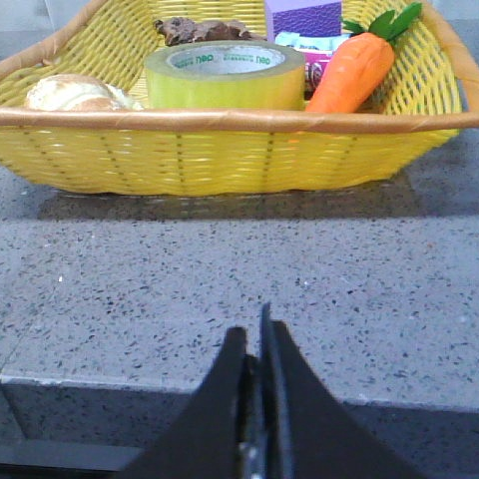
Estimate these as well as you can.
Input: Would the toy carrot have to move rightward in the picture to reach its centre?
Output: no
Input: From the middle of the image, which direction, left or right, should a sideways sweep go so that it reaches the border having never met the toy carrot?
Output: left
